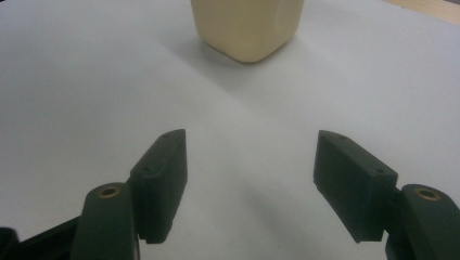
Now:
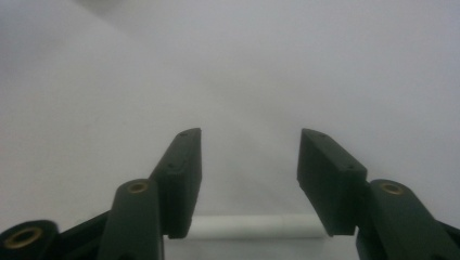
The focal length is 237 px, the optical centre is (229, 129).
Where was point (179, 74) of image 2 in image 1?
hidden
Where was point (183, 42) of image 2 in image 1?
hidden
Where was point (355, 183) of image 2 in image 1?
on the gripper
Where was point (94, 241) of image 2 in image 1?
on the gripper
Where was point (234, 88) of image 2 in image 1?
hidden
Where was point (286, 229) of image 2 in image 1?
out of view
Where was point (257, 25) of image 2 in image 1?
[417, 122]
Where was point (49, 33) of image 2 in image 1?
[171, 107]
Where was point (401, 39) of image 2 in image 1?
out of view
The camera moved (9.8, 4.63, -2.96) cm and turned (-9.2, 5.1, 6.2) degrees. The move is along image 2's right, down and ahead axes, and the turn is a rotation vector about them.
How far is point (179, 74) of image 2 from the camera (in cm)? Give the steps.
Match in image 1: hidden, so can't triangulate
Depth ≈ 19.2 cm
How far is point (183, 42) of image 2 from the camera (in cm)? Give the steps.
Match in image 1: hidden, so can't triangulate
Depth ≈ 20.7 cm
